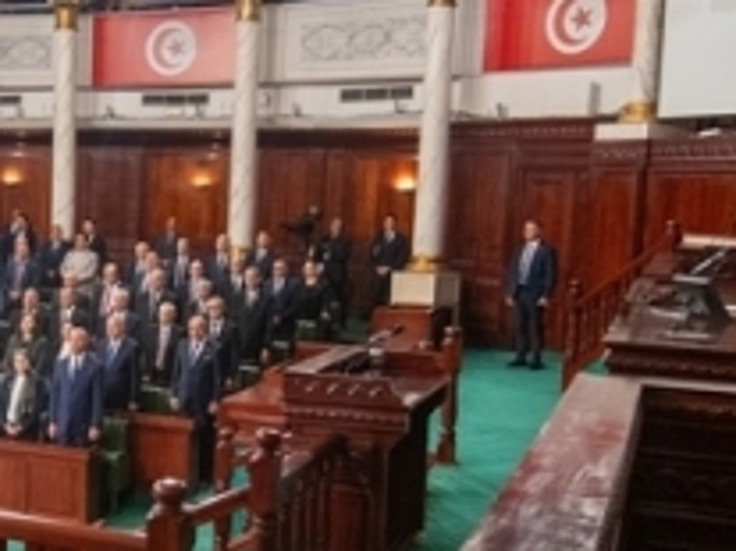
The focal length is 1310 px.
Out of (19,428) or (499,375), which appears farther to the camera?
(499,375)

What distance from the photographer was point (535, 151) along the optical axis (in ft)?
54.5

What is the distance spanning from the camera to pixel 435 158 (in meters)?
16.4

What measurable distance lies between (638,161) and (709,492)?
11.3 metres

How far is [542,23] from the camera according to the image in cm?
1633

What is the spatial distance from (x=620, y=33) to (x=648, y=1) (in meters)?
0.60

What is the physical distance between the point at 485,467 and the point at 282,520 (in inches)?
159

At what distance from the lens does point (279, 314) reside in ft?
42.3

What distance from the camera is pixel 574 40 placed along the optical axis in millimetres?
16005

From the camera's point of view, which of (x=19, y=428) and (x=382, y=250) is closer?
(x=19, y=428)

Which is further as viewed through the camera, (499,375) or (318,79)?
(318,79)

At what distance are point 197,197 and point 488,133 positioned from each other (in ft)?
14.1

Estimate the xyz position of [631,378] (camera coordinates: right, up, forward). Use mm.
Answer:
(800, -332, 4361)

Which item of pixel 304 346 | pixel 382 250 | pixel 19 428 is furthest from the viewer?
pixel 382 250

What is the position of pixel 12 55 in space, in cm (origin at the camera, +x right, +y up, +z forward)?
(-499, 314, 1832)

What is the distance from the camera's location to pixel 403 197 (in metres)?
18.0

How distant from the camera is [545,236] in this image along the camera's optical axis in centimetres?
1653

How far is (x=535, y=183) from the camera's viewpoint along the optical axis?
16647 millimetres

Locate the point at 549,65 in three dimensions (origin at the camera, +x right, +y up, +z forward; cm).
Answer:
(200, 238, 1627)

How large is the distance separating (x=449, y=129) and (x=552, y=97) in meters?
1.32

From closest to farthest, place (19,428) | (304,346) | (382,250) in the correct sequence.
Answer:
(19,428) → (304,346) → (382,250)

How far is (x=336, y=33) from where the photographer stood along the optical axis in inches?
689

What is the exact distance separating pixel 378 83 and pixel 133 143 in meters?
3.94
